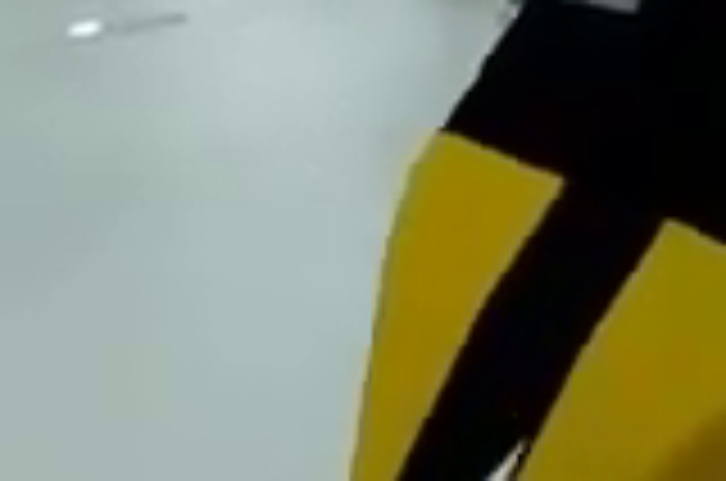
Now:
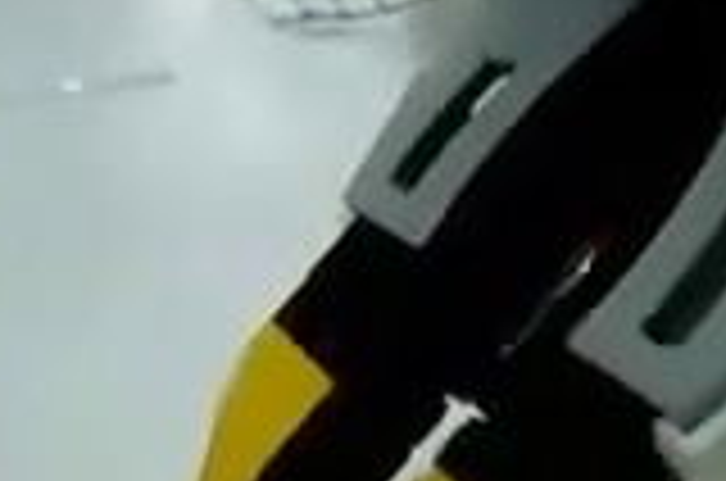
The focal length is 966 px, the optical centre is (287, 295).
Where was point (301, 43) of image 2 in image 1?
out of view
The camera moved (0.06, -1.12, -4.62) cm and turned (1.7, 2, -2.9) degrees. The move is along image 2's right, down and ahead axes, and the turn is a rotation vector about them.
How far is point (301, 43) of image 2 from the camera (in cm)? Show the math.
Same point in image 1: out of view, so can't triangulate
Depth by eye: about 69.9 cm
